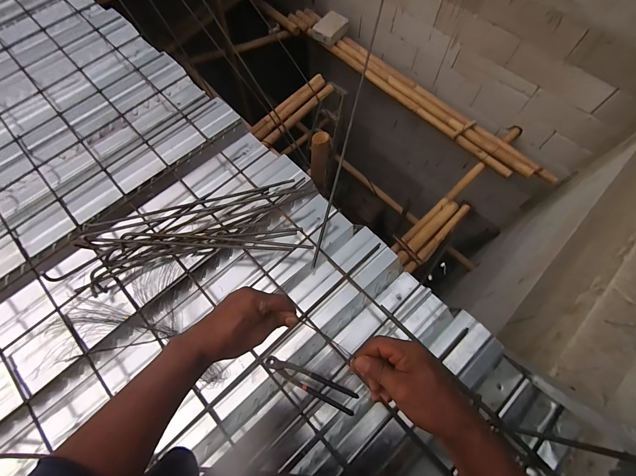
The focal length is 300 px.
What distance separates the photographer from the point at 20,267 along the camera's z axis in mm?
878

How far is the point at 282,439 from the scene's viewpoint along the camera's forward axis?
73.7cm

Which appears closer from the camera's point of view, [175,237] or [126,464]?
[126,464]

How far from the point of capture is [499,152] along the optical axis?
2407mm

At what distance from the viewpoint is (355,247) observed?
0.88 meters

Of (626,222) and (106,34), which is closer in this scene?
(626,222)

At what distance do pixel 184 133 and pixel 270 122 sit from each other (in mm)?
1533

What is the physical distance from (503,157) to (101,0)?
9.768 ft

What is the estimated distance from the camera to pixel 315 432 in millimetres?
749

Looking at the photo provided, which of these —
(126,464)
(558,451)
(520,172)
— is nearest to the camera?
(126,464)

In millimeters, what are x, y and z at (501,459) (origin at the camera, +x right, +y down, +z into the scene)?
(169, 204, 280)

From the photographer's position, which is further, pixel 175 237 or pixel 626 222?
pixel 626 222

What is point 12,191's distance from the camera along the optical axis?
103.1cm

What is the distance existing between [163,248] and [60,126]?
0.66 metres

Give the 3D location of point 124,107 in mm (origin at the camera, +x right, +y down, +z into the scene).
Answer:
(-721, -486, 1135)

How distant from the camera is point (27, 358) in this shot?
0.80 m

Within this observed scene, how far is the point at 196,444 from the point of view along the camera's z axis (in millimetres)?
721

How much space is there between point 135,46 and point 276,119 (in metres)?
1.24

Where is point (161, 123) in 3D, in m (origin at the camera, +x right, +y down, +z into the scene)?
(-0.577, -0.426, 1.126)

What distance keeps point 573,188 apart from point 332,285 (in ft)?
7.77

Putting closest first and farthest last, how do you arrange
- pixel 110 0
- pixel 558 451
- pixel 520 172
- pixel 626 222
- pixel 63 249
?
1. pixel 558 451
2. pixel 63 249
3. pixel 626 222
4. pixel 110 0
5. pixel 520 172

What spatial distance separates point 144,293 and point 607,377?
123.4 cm

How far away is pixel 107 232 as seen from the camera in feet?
3.14
